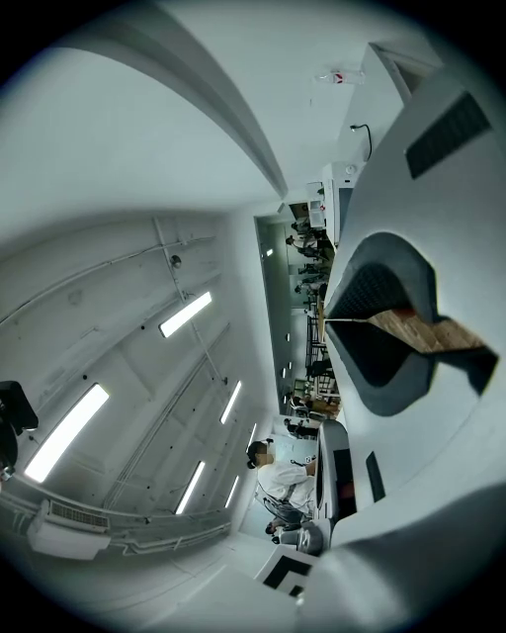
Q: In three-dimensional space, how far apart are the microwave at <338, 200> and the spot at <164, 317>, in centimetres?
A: Around 266 centimeters.
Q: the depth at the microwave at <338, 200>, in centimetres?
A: Around 54 centimeters.
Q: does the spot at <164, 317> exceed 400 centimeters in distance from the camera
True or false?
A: False.
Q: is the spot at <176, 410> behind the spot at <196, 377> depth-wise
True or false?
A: False.
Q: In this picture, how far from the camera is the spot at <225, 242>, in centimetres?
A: Around 319 centimeters.
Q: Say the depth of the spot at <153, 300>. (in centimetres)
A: Around 205 centimeters.
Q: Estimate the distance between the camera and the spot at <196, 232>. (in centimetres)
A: Around 255 centimeters.
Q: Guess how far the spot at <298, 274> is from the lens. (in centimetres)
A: Around 504 centimeters.
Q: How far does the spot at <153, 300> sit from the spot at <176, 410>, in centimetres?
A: Around 226 centimeters.
